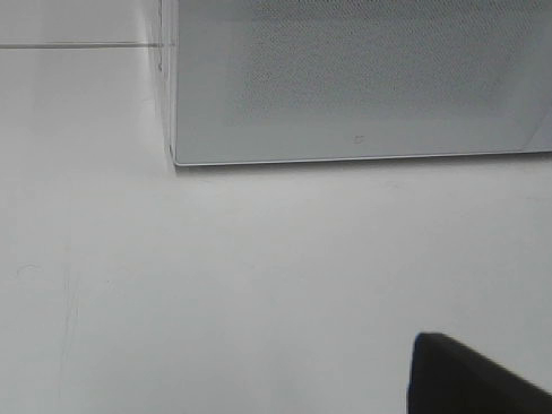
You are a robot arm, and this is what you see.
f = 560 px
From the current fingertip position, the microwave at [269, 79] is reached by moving 7 centimeters right, 4 centimeters up and 38 centimeters forward.
